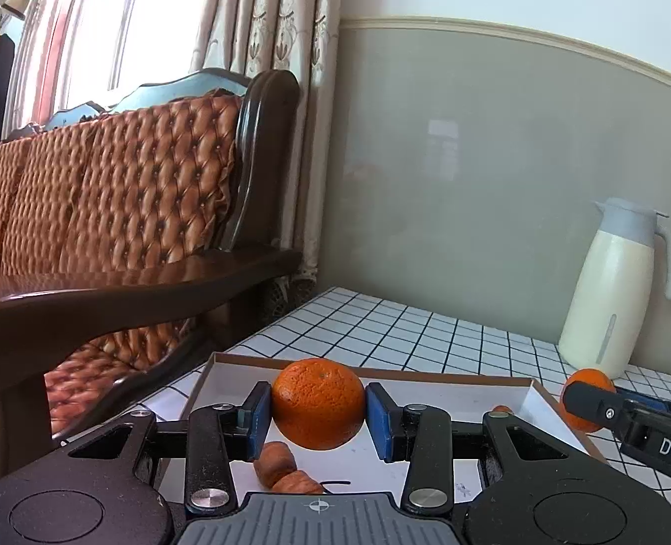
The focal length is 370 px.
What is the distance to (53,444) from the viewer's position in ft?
0.875

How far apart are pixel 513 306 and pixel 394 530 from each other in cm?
65.2

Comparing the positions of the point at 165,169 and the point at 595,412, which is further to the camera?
the point at 165,169

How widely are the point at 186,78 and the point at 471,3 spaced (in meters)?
0.610

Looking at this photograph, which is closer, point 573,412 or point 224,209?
point 573,412

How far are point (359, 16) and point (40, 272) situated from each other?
3.218ft

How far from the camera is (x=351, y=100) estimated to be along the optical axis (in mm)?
674

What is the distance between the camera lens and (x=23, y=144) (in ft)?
3.019

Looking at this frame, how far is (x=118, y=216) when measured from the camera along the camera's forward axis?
0.650 meters

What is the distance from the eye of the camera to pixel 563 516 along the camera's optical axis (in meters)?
0.046

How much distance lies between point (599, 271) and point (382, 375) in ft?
1.255

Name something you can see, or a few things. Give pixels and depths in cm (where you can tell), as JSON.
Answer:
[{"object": "orange", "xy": [318, 404], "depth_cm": 12.4}, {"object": "box", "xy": [419, 396]}, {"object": "sofa", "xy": [111, 197], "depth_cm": 66.7}]

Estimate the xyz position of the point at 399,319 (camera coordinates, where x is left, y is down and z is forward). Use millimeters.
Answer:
(-105, 76, 594)

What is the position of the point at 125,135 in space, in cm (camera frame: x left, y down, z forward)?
(45.4, -30.9, 68.0)

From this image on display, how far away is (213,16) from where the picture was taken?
656 millimetres

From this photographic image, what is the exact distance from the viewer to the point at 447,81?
1.969 ft

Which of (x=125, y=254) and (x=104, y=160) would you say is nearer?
(x=125, y=254)

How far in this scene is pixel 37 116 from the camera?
115.4 centimetres
